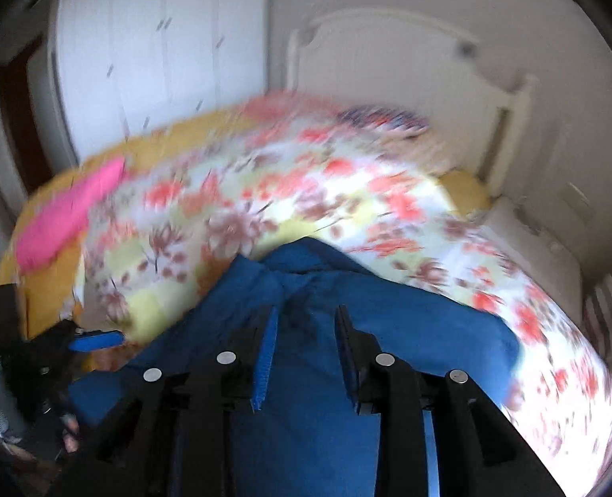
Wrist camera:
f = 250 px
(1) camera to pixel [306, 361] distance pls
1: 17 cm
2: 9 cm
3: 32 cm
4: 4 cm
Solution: 1
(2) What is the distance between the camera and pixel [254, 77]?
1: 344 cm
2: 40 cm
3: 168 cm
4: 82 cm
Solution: 3
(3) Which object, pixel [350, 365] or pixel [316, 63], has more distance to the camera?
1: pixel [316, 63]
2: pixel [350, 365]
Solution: 1
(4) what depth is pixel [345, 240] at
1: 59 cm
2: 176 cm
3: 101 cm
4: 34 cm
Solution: 4
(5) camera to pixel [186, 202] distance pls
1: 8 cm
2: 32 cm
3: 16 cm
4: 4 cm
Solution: 2
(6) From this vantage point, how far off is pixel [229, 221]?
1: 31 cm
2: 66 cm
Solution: 1
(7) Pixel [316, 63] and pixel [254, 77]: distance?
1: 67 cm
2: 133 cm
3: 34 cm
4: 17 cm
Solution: 1
